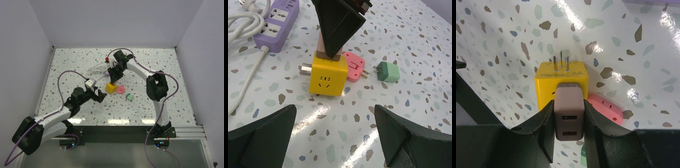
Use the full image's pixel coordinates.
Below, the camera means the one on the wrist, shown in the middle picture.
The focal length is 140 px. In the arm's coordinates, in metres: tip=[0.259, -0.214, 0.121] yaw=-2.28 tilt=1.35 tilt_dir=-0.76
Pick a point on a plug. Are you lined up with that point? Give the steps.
Plug: pixel (320, 51)
Spot straight below the gripper: (323, 127)
Offset right in the image: about -0.020 m
Offset up in the image: about 0.103 m
Image right, in the arm's axes = (cos(yaw), sin(yaw)) = (cos(-2.28), sin(-2.28)) = (-0.651, -0.759)
Image up, in the arm's axes = (-sin(yaw), cos(yaw)) = (0.759, -0.651)
Move = offset right * image right + offset up * image up = -0.020 * (-0.651, -0.759) + 0.103 * (0.759, -0.651) = (0.091, -0.052) m
New position = tip + move = (0.259, -0.214) + (0.091, -0.052) = (0.350, -0.266) m
Length of the move = sqrt(0.091^2 + (-0.052)^2) = 0.105 m
Lined up (within 0.02 m)? 0.105 >= 0.02, so no
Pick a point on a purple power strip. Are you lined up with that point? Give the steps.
Purple power strip: pixel (277, 26)
Spot straight below the gripper: (323, 127)
Offset right in the image: about -0.112 m
Offset up in the image: about 0.192 m
Image right, in the arm's axes = (cos(yaw), sin(yaw)) = (cos(-2.28), sin(-2.28)) = (-0.651, -0.759)
Image up, in the arm's axes = (-sin(yaw), cos(yaw)) = (0.759, -0.651)
Move = offset right * image right + offset up * image up = -0.112 * (-0.651, -0.759) + 0.192 * (0.759, -0.651) = (0.219, -0.040) m
New position = tip + move = (0.259, -0.214) + (0.219, -0.040) = (0.478, -0.254) m
Length of the move = sqrt(0.219^2 + (-0.040)^2) = 0.223 m
Lined up (within 0.02 m)? 0.223 >= 0.02, so no
